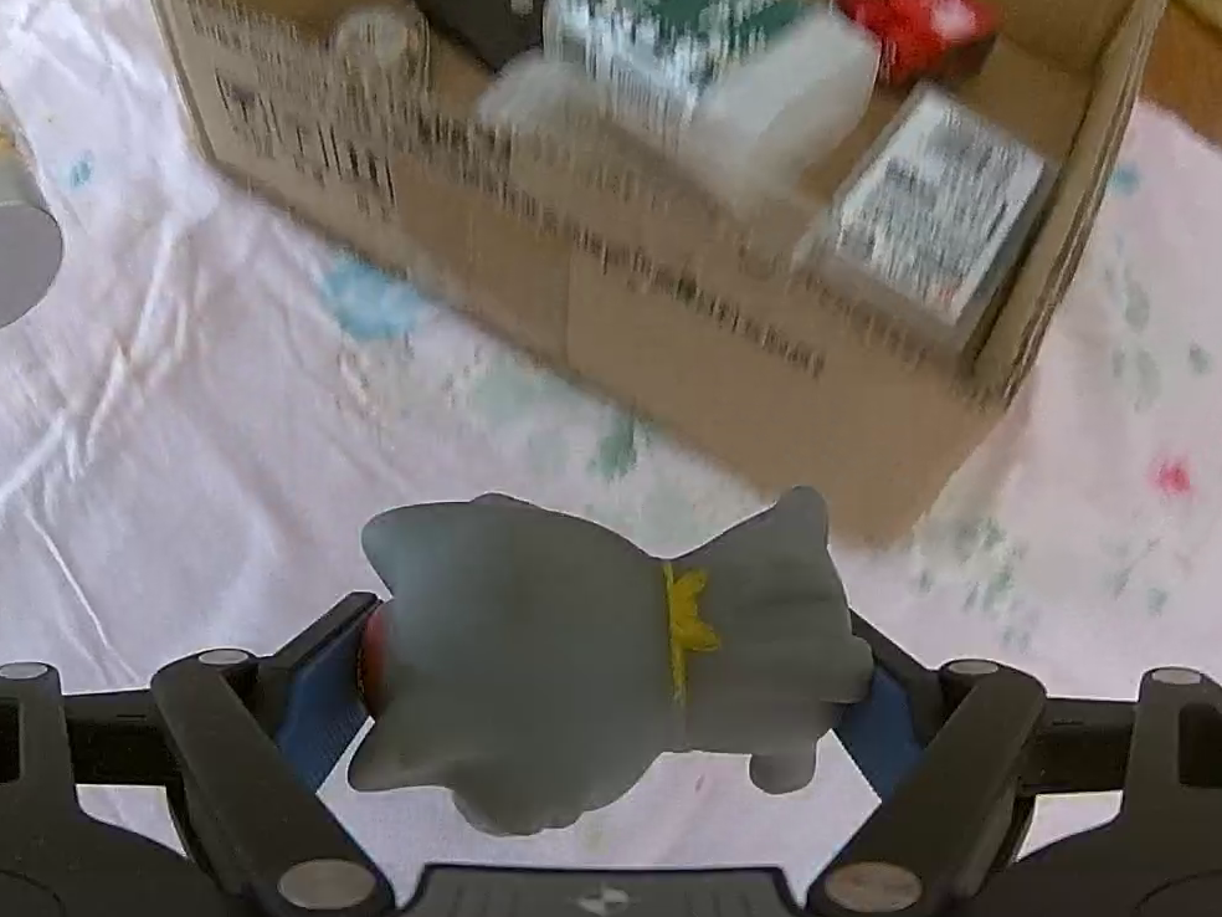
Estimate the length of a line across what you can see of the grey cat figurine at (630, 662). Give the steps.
Real span ~ 6.5 cm
Edge pixels: (365, 668), (873, 658)
Span in the image = sqrt((873 - 365)**2 + (668 - 658)**2) = 508 px
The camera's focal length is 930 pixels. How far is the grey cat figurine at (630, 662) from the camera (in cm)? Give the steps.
Depth = focal length * real span / span in the image = 930 * 6.5 / 508 = 11.9 cm
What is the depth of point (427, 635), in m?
0.113
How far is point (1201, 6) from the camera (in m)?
0.394
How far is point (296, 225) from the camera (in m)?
0.272
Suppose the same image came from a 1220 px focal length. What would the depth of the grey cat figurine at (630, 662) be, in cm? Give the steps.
Depth = focal length * real span / span in the image = 1220 * 6.5 / 508 = 15.6 cm
